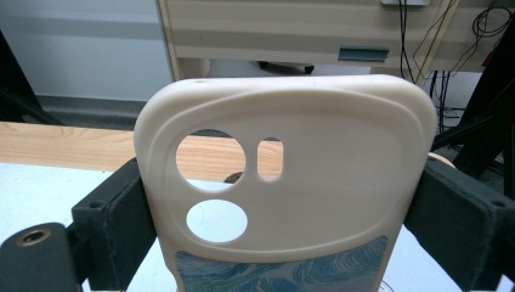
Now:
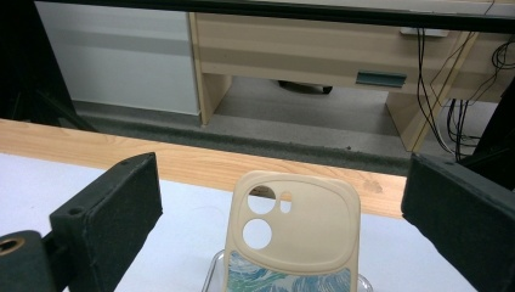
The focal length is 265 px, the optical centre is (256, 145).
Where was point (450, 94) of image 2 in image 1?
[432, 66]
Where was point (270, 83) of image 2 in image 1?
[250, 65]
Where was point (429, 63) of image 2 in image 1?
[411, 35]
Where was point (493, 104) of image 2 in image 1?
[475, 73]
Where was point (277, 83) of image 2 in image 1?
[257, 65]
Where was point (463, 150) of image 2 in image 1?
[446, 122]
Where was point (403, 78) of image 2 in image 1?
[386, 52]
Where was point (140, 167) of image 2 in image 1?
on the gripper
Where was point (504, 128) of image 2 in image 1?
[487, 96]
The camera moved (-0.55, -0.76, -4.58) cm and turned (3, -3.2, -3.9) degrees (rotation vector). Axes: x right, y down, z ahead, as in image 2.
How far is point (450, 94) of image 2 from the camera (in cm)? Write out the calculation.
In image 1: (432, 66)
Lens distortion: small
Corrected for the turn = (432, 66) rotated by (-3, 3.2, 3.9) degrees = (456, 91)
Parallax in x = 456 - 450 = 6 px, too small to triangulate
Depth ≈ 119.4 cm
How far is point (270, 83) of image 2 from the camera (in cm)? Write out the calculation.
In image 1: (250, 65)
Lens distortion: small
Corrected for the turn = (250, 65) rotated by (-3, 3.2, 3.9) degrees = (270, 80)
Parallax in y = 80 - 83 = -3 px, too small to triangulate
Depth ≈ 212.5 cm
